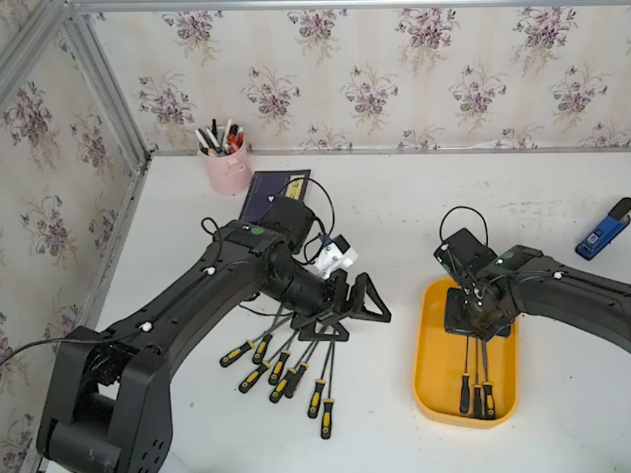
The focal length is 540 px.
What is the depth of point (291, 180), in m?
1.164
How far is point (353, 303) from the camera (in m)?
0.705
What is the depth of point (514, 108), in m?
1.194
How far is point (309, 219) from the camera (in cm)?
74.7
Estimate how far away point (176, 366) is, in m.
0.495
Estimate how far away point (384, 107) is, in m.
1.188
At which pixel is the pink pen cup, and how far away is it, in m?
(225, 150), 1.052 m
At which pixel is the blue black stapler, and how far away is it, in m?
(618, 218), 1.057 m
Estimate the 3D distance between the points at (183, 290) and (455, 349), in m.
0.529
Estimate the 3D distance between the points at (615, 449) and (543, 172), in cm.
60.2
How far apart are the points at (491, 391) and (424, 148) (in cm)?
59.6
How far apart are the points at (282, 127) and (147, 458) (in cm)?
85.9
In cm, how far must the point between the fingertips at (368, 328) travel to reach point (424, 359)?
16.8
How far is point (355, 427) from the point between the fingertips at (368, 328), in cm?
17.3
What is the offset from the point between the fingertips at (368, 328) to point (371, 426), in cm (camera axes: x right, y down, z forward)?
0.4, 16.9, 5.9
